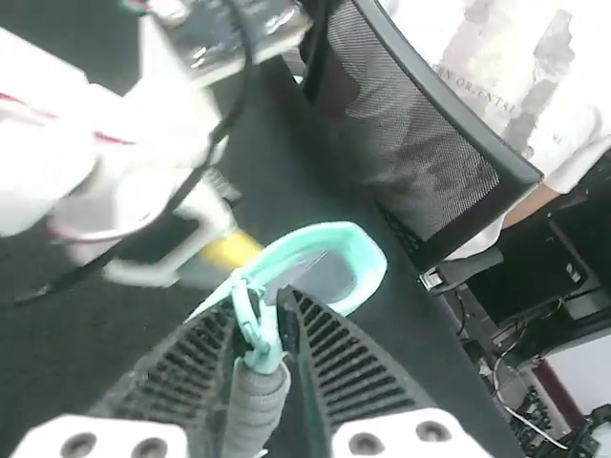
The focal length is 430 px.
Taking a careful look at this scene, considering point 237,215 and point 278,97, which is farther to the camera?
point 278,97

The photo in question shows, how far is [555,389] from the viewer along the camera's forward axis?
159.5 cm

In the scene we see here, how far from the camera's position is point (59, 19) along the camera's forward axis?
1.649 ft

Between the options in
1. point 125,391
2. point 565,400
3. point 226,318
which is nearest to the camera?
point 125,391

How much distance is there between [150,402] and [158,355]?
0.042ft

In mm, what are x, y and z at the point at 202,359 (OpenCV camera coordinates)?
(-22, 31, 98)

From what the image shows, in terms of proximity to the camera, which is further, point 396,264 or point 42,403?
point 396,264

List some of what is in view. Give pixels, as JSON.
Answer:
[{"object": "office chair", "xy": [420, 162]}, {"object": "pouch", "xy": [320, 262]}]

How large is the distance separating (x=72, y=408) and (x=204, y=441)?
11.07 inches

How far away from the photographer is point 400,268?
540 millimetres

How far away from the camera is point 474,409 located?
0.475 metres

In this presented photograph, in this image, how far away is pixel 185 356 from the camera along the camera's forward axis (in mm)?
98

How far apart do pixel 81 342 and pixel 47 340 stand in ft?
0.076

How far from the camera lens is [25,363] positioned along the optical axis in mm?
309

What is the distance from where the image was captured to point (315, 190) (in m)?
0.546

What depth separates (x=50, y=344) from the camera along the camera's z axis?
1.058 ft

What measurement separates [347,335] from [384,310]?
0.402 m

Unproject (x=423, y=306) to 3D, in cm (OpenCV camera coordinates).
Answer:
(14.8, 10.1, 52.2)
